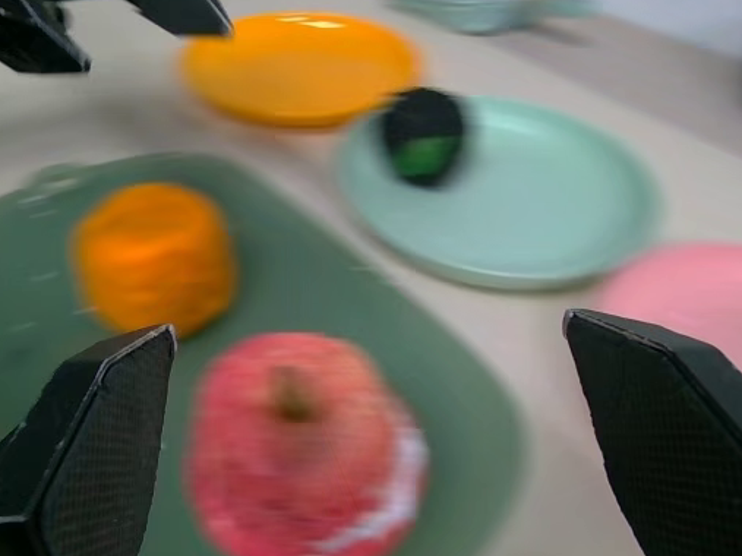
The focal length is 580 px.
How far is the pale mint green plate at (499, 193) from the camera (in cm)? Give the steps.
Actual size ≈ 18.5 cm
Edge pixels: (343, 193), (657, 193)
Size in the image = 657 − 343 = 314 px
Distance = focal length × actual size / size in the image = 580 × 18.5 / 314 = 34.2 cm
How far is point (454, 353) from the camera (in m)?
0.27
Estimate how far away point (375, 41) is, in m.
0.51
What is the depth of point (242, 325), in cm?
28.2
